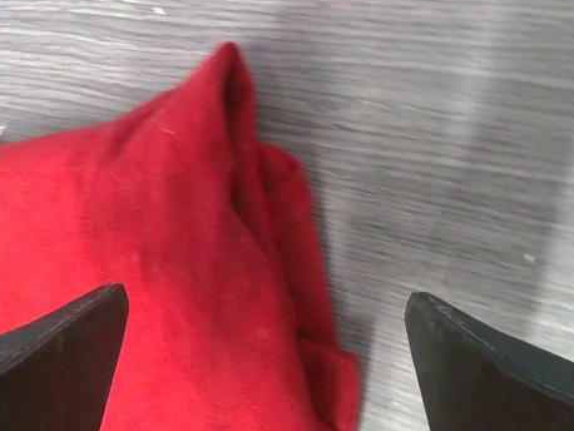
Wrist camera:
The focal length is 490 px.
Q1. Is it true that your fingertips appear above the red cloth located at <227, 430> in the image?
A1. yes

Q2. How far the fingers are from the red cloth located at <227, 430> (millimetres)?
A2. around 54mm

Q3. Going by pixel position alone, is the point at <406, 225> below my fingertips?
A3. no

